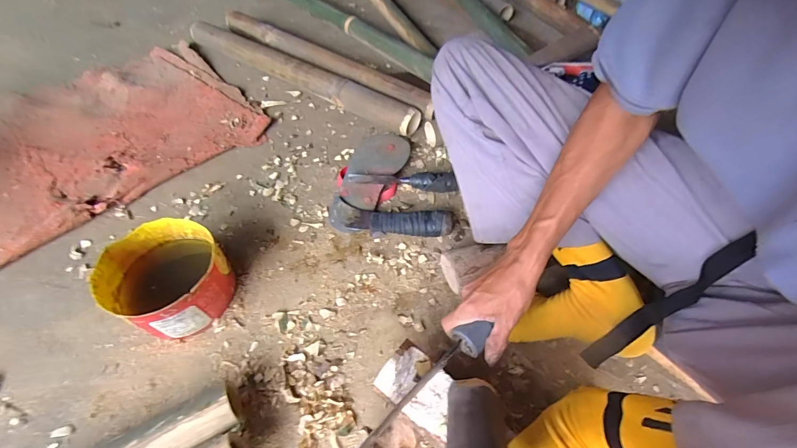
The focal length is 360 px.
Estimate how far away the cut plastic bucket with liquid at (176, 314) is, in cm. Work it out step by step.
Edges: (88, 278), (235, 278)
Real size ≈ 21.3 cm
Apparent size = 235 − 88 = 147 px
Distance from the camera = focal length × real size / apparent size = 360 × 21.3 / 147 = 52.2 cm
